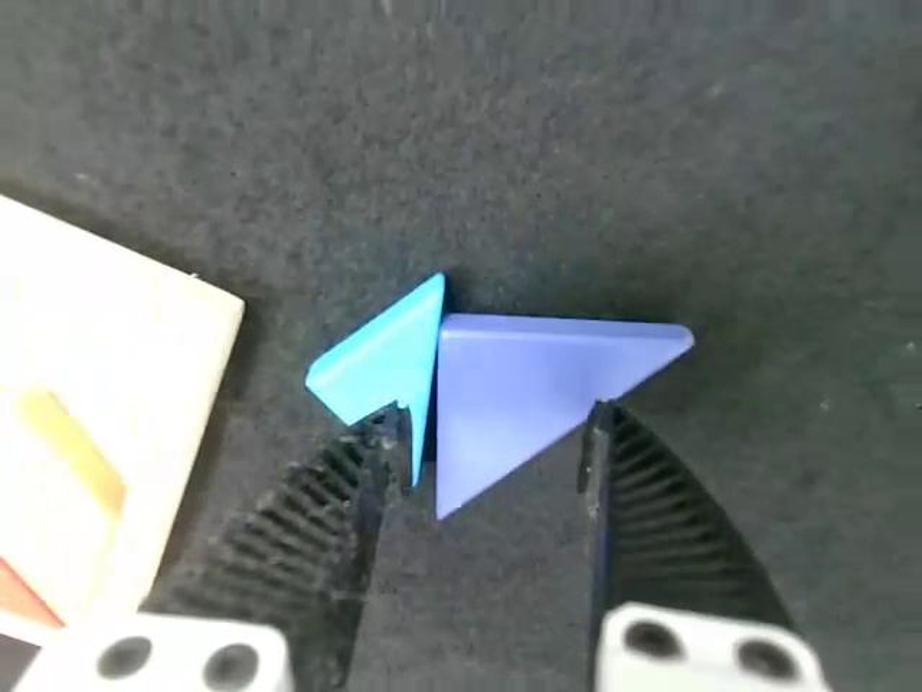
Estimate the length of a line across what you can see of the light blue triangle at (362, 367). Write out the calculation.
Real span ≈ 2.5 cm
Edge pixels: (315, 361), (432, 378)
Span in pixels = √((432 - 315)² + (378 - 361)²) = 118 px
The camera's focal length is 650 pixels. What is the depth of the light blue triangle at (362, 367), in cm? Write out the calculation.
Distance from the camera = focal length · real span / span in pixels = 650 · 2.5 / 118 = 13.8 cm
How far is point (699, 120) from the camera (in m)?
0.112
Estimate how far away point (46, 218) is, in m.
0.124
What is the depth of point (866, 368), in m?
0.132
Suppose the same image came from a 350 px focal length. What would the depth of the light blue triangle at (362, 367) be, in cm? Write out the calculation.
Distance from the camera = focal length · real span / span in pixels = 350 · 2.5 / 118 = 7.4 cm
